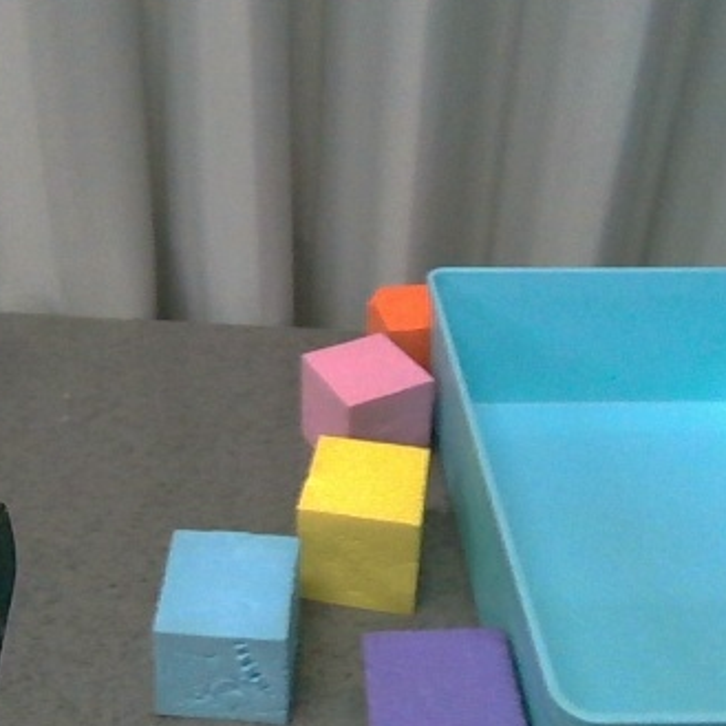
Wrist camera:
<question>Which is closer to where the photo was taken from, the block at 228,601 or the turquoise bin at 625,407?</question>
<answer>the block</answer>
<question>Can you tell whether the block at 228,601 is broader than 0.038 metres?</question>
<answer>yep</answer>
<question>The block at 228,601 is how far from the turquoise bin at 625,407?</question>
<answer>34 centimetres</answer>
